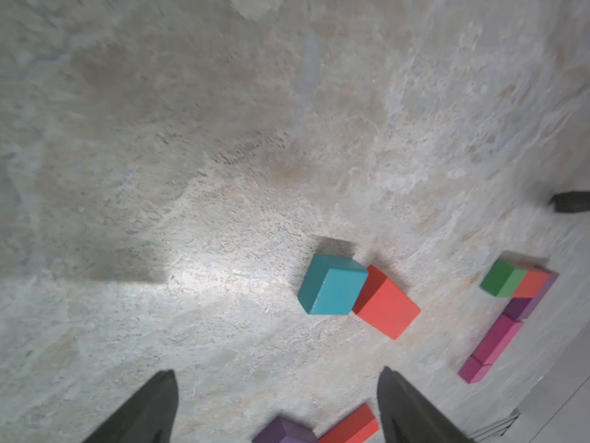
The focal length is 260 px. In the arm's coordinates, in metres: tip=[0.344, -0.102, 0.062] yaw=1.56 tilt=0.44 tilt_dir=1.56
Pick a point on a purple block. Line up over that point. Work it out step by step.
Purple block: pixel (285, 437)
Going straight down, the gripper lands at: (239, 297)
Gap right in the image ≈ 0.022 m
Gap up in the image ≈ -0.120 m
Image right, in the arm's axes = (cos(yaw), sin(yaw)) = (cos(1.56), sin(1.56)) = (0.011, 1.000)
Image up, in the arm's axes = (-sin(yaw), cos(yaw)) = (-1.000, 0.011)
Move = gap right * image right + gap up * image up = 0.022 * (0.011, 1.000) + (-0.120) * (-1.000, 0.011) = (0.120, 0.021) m
Goal = tip + move = (0.344, -0.102) + (0.120, 0.021) = (0.464, -0.081) m
Distance to move = sqrt(0.120^2 + 0.021^2) = 0.122 m
Lined up before the move (within 0.02 m)? 0.122 >= 0.02, so no
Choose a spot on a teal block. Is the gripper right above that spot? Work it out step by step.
Teal block: pixel (334, 280)
Going straight down, the gripper lands at: (239, 297)
Gap right in the image ≈ 0.047 m
Gap up in the image ≈ 0.006 m
Image right, in the arm's axes = (cos(yaw), sin(yaw)) = (cos(1.56), sin(1.56)) = (0.011, 1.000)
Image up, in the arm's axes = (-sin(yaw), cos(yaw)) = (-1.000, 0.011)
Move = gap right * image right + gap up * image up = 0.047 * (0.011, 1.000) + 0.006 * (-1.000, 0.011) = (-0.005, 0.047) m
Goal = tip + move = (0.344, -0.102) + (-0.005, 0.047) = (0.339, -0.055) m
Distance to move = sqrt((-0.005)^2 + 0.047^2) = 0.047 m
Lined up (within 0.02 m)? 0.047 >= 0.02, so no
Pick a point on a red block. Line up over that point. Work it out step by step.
Red block: pixel (383, 306)
Going straight down, the gripper lands at: (239, 297)
Gap right in the image ≈ 0.088 m
Gap up in the image ≈ -0.026 m
Image right, in the arm's axes = (cos(yaw), sin(yaw)) = (cos(1.56), sin(1.56)) = (0.011, 1.000)
Image up, in the arm's axes = (-sin(yaw), cos(yaw)) = (-1.000, 0.011)
Move = gap right * image right + gap up * image up = 0.088 * (0.011, 1.000) + (-0.026) * (-1.000, 0.011) = (0.027, 0.088) m
Goal = tip + move = (0.344, -0.102) + (0.027, 0.088) = (0.371, -0.014) m
Distance to move = sqrt(0.027^2 + 0.088^2) = 0.092 m
Lined up before the move (within 0.02 m)? 0.092 >= 0.02, so no
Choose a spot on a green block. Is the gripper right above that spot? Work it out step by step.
Green block: pixel (504, 277)
Going straight down, the gripper lands at: (239, 297)
Gap right in the image ≈ 0.236 m
Gap up in the image ≈ -0.050 m, after correcting for the viewing angle (in raw pixels, the point is above the landing spot)
Image right, in the arm's axes = (cos(yaw), sin(yaw)) = (cos(1.56), sin(1.56)) = (0.011, 1.000)
Image up, in the arm's axes = (-sin(yaw), cos(yaw)) = (-1.000, 0.011)
Move = gap right * image right + gap up * image up = 0.236 * (0.011, 1.000) + (-0.050) * (-1.000, 0.011) = (0.053, 0.235) m
Goal = tip + move = (0.344, -0.102) + (0.053, 0.235) = (0.397, 0.133) m
Distance to move = sqrt(0.053^2 + 0.235^2) = 0.241 m
Lined up (within 0.02 m)? 0.241 >= 0.02, so no
